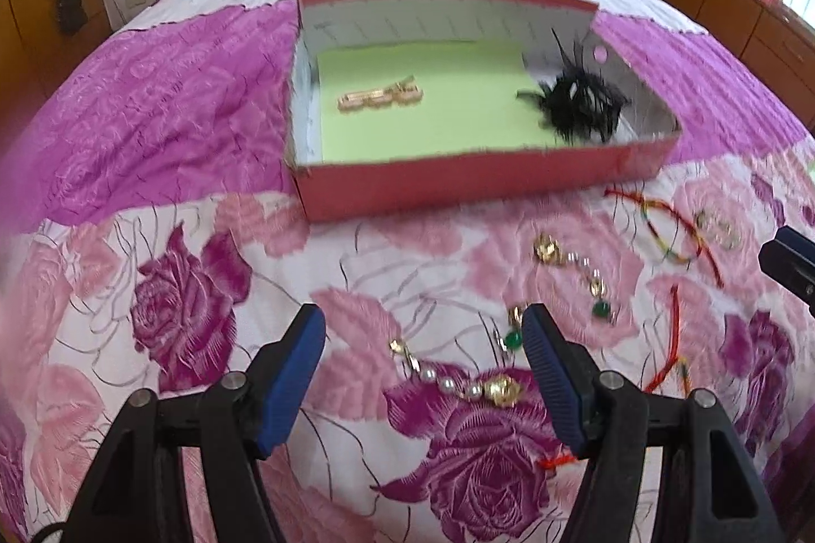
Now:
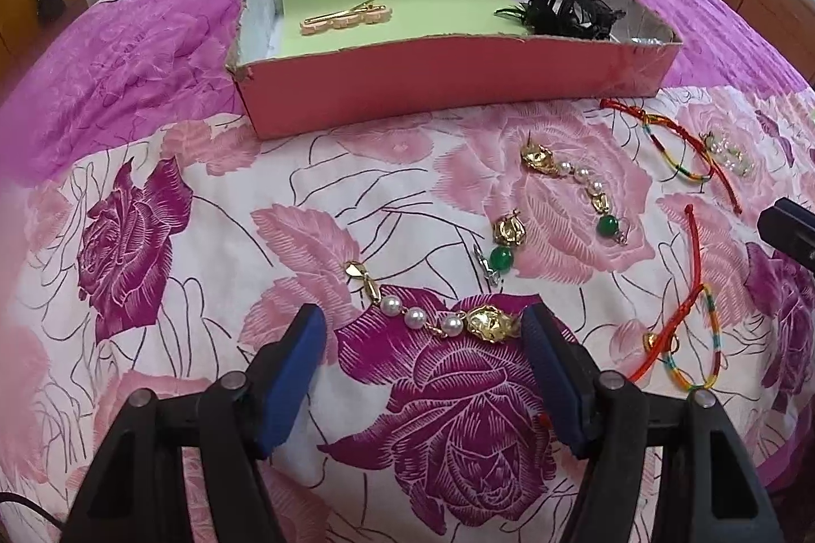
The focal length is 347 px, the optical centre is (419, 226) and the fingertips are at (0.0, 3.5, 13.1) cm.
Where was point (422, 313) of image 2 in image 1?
[451, 382]
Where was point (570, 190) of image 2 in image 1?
[573, 279]
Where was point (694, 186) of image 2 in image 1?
[681, 266]
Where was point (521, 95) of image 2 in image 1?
[537, 187]
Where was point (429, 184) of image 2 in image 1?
[458, 275]
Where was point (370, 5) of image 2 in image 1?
[403, 86]
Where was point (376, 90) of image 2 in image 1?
[416, 191]
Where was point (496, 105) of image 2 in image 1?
[515, 197]
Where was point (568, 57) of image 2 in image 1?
[580, 160]
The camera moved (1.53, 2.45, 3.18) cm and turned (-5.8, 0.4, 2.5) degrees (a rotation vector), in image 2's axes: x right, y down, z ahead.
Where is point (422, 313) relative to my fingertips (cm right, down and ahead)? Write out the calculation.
Match in image 1: (451, 382)
Lens distortion: too large to triangulate
Depth by eye: about 11.8 cm
Right of the camera = (x - centre x) * depth / focal length = (422 - 419) * 11.8 / 347 = 0.1 cm
Down from the camera = (y - centre y) * depth / focal length = (313 - 226) * 11.8 / 347 = 3.0 cm
Offset = (right, down, depth) - fingertips = (0.1, 3.0, 11.8) - (0.0, 3.5, 13.1) = (0.1, -0.5, -1.3) cm
If I closed now, would that point be between the fingertips? yes
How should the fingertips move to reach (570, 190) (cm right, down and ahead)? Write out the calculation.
Match in image 1: (573, 279)
Lens distortion: too large to triangulate
Depth by eye: about 15.2 cm
Right of the camera: about 7.1 cm
Down from the camera: about -1.7 cm
Offset = (right, down, depth) - fingertips = (7.1, -1.7, 15.2) - (0.0, 3.5, 13.1) = (7.1, -5.2, 2.1) cm
If I closed now, would that point be between the fingertips? no
